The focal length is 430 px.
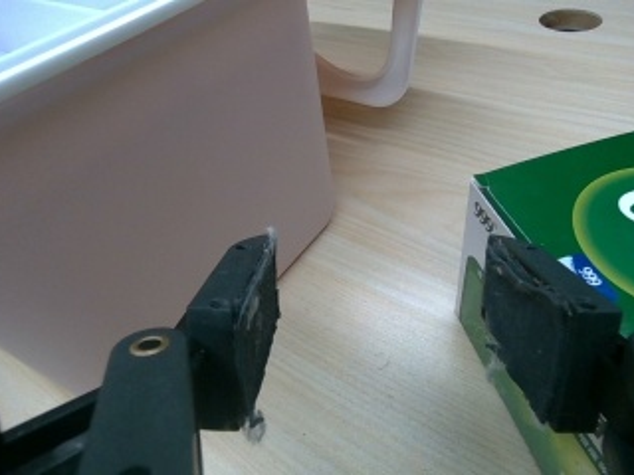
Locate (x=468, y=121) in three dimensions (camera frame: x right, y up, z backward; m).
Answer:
(0.100, 0.076, -0.277)

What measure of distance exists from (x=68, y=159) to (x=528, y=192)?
12.5 centimetres

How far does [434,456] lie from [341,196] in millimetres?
143

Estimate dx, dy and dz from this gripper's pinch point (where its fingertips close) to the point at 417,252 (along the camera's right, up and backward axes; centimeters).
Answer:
(3.4, -0.1, -9.8)

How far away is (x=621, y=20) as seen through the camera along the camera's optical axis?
1.124 feet

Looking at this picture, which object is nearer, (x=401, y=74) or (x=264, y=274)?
(x=264, y=274)

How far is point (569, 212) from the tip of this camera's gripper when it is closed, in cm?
5.6

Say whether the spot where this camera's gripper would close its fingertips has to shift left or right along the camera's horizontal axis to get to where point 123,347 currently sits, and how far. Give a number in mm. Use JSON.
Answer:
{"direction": "left", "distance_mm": 45}

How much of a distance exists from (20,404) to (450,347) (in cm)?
18.3

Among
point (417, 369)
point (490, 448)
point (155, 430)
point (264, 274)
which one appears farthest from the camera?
point (417, 369)

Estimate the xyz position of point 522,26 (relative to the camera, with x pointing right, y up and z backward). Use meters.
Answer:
(0.177, 0.183, -0.360)

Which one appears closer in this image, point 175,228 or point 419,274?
point 175,228

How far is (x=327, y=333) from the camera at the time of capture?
18.7cm

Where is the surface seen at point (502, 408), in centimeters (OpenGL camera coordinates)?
(6.8, -6.3, -15.4)

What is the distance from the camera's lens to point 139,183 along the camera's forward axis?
0.13m

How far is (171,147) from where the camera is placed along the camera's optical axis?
0.443ft

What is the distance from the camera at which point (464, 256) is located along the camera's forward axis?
0.15 m

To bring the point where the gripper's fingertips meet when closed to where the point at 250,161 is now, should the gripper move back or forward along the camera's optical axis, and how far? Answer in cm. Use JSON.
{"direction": "forward", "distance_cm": 5.3}

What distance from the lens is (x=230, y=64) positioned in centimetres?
14.2

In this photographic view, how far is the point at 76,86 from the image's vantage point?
106 mm

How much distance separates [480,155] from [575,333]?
0.677ft

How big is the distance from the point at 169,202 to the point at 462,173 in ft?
0.55

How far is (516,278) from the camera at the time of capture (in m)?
0.08

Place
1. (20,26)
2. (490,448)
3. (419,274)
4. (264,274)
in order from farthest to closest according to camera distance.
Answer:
(20,26) → (419,274) → (490,448) → (264,274)

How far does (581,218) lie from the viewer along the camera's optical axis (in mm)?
112

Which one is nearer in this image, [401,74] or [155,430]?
[155,430]

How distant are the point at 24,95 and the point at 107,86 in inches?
0.78
